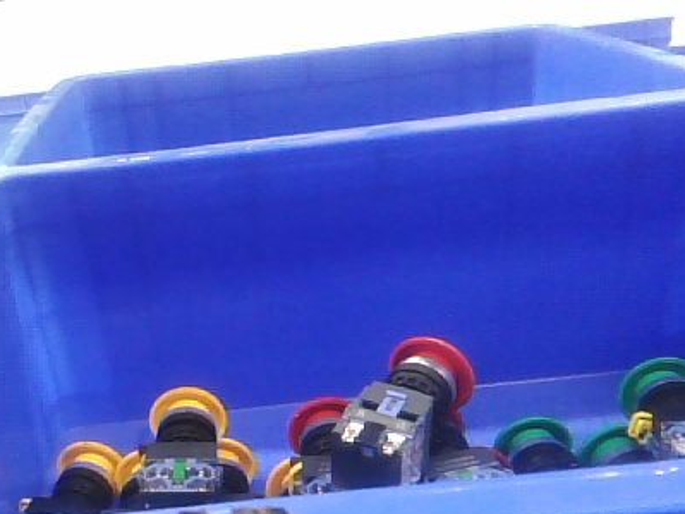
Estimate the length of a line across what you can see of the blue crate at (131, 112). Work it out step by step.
True size ≈ 43.4 cm
Opposite edges: (19, 125), (663, 53)
Apparent size = √((663 - 19)² + (125 - 53)²) = 648 px
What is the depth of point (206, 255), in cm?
46.3
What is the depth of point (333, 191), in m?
0.45
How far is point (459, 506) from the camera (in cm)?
16.8
